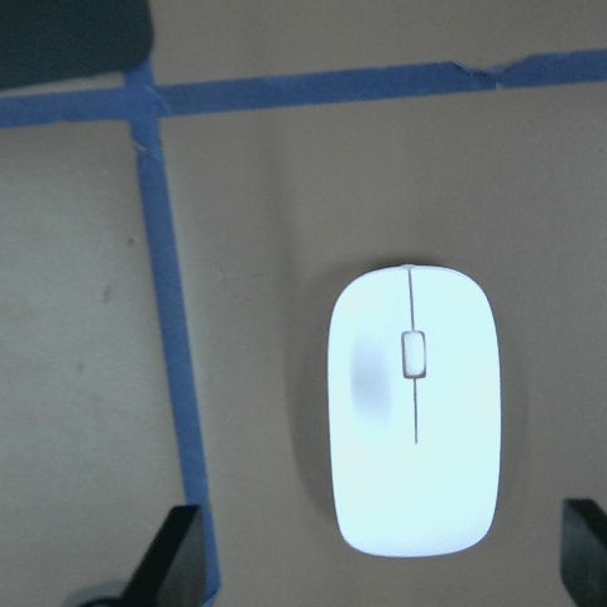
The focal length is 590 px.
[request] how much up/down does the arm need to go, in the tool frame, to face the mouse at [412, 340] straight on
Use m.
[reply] 0.041 m up
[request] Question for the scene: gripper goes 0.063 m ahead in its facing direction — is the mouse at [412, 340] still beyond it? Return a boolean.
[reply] false
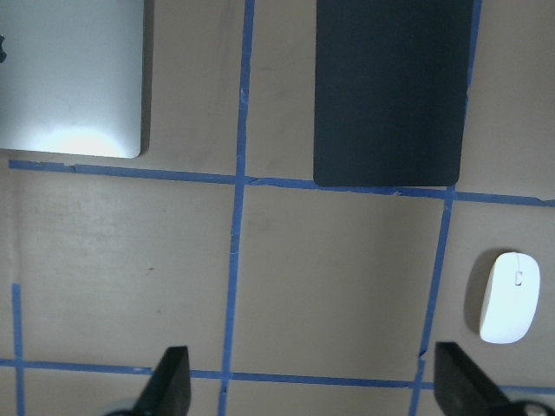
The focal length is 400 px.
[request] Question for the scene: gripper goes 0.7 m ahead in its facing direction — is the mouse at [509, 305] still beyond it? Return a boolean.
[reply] false
